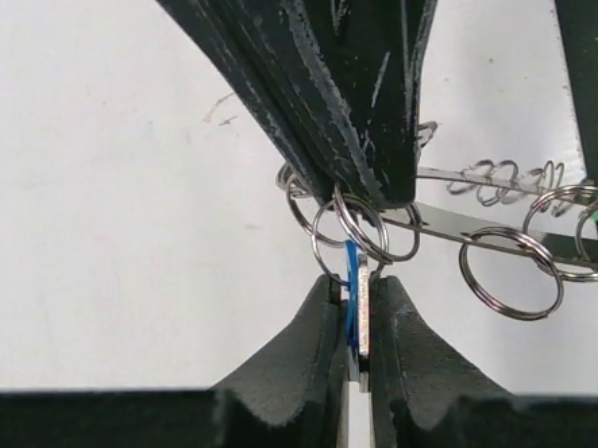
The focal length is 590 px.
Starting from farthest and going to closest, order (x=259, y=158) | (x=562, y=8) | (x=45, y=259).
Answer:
(x=45, y=259), (x=259, y=158), (x=562, y=8)

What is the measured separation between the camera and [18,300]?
54.4cm

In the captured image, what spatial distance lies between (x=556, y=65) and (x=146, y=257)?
0.328m

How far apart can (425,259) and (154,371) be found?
24.0cm

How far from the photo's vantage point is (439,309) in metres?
0.365

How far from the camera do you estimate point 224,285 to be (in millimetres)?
441

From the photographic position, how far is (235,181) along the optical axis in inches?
16.95

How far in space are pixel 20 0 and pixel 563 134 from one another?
453 millimetres

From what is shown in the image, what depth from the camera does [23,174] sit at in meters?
0.532

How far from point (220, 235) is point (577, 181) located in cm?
24.9

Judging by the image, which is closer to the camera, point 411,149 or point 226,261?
point 411,149

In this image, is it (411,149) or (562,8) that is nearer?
(411,149)

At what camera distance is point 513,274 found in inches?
13.46

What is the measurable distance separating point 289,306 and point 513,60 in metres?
0.221

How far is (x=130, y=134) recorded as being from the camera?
47.4cm

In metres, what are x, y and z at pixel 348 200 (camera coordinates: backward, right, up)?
(-0.119, 0.010, 0.005)

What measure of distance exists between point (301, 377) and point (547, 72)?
0.993ft

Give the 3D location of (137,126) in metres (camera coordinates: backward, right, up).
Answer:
(-0.470, -0.123, 0.076)

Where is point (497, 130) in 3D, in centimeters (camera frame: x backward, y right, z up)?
(-34.1, 12.0, 5.6)

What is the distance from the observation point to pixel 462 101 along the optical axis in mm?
349

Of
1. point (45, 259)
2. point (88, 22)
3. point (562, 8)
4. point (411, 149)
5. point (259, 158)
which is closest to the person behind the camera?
point (411, 149)

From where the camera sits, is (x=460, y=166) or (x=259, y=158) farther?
(x=259, y=158)

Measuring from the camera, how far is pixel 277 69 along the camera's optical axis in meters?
0.096
